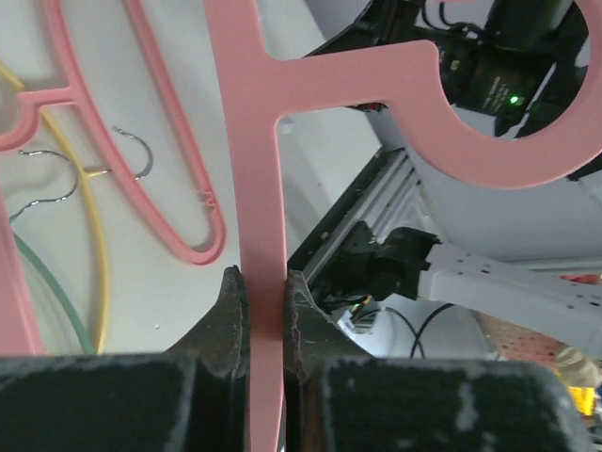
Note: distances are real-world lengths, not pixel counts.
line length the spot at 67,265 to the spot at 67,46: 21.6 cm
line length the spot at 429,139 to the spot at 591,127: 4.8 cm
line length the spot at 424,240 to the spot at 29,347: 47.7 cm
